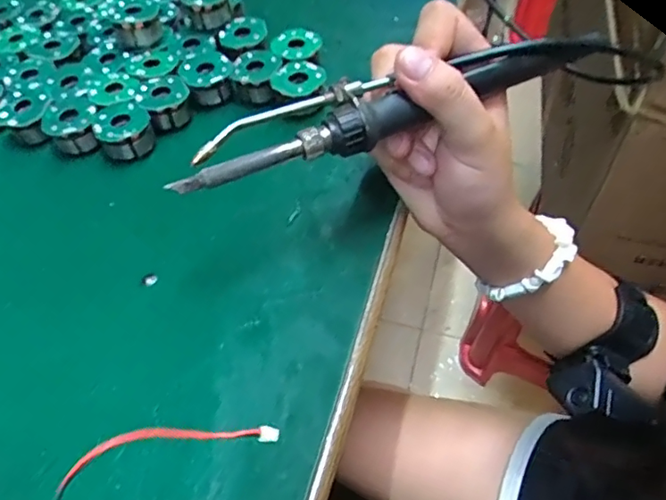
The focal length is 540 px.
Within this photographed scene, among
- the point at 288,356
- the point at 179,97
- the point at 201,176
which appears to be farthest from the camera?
the point at 179,97

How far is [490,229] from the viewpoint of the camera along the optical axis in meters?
0.267

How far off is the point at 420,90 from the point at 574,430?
0.227 m

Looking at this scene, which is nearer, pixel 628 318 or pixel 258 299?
pixel 258 299

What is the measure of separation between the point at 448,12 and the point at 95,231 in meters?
0.214

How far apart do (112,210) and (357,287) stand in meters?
0.146

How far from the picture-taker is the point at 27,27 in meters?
0.379

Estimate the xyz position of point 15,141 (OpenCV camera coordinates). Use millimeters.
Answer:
(-197, -67, 335)

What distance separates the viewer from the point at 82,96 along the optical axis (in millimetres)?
329

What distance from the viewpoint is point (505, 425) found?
0.442 meters

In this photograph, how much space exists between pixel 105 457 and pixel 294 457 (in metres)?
0.078

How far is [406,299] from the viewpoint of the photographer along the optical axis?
1077mm

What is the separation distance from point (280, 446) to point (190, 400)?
1.79 inches

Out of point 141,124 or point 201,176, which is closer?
point 201,176

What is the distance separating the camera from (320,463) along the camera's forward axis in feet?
0.706

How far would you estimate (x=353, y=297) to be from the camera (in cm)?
25.7

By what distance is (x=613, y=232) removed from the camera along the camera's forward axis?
0.476 metres

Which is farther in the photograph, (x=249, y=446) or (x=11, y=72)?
(x=11, y=72)

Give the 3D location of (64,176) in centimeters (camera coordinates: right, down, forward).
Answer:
(-15.9, -4.4, 32.1)

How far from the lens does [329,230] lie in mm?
283

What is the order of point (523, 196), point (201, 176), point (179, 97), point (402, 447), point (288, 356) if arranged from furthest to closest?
point (523, 196) > point (402, 447) > point (179, 97) > point (288, 356) > point (201, 176)

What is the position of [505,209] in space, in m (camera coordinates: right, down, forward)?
(0.085, -0.020, 0.264)

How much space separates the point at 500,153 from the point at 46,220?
25.0 cm
